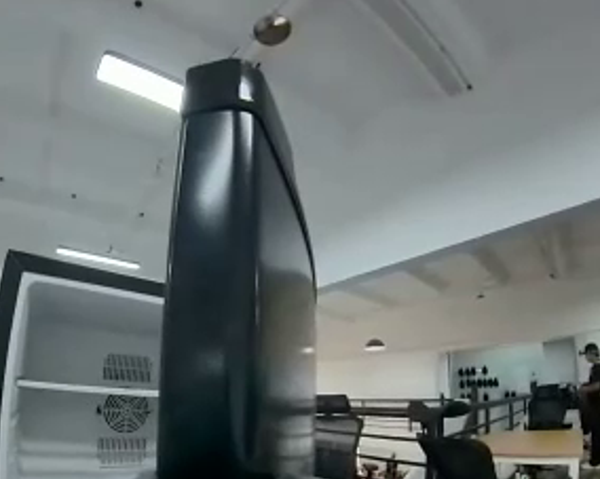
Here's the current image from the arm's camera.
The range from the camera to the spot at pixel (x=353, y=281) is 3.26 m.
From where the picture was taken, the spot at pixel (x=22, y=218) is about 4.40 m away.
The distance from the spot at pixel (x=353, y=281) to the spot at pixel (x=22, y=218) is 5.55 m.
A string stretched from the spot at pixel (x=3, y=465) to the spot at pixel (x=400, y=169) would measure 3.31 m.
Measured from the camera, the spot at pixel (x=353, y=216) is 3.37 m away.
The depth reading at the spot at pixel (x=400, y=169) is 3.12 m.
